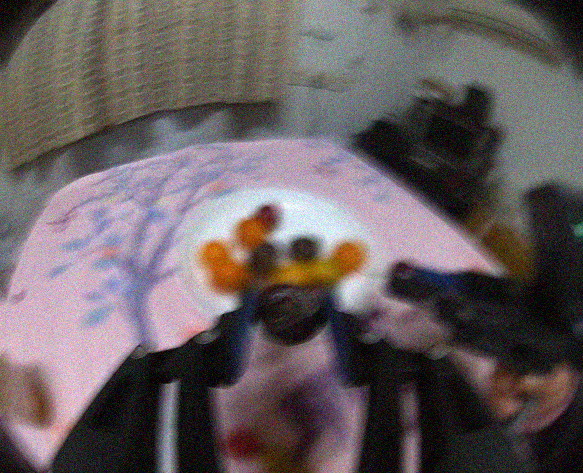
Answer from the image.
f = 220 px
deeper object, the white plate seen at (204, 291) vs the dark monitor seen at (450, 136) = The dark monitor.
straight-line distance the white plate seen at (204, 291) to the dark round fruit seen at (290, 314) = 14.2 centimeters.
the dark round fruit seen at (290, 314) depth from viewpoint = 11.3 centimeters.
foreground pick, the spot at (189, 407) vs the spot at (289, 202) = The spot at (189, 407).
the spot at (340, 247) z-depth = 26.5 centimeters.
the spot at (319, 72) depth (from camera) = 92.8 centimeters.
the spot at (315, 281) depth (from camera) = 23.3 centimeters.
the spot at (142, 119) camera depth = 70.7 centimeters.
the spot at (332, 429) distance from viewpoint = 14.3 centimeters.
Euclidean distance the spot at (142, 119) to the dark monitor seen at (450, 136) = 167.2 centimeters.
